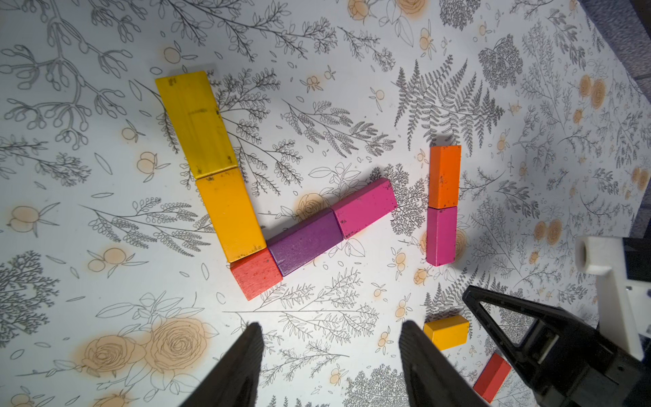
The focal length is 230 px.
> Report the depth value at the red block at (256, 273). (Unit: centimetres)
17.7
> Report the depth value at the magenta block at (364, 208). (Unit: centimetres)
20.5
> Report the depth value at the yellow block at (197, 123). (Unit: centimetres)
14.7
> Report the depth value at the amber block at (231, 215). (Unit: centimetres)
16.3
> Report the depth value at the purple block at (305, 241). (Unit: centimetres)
18.9
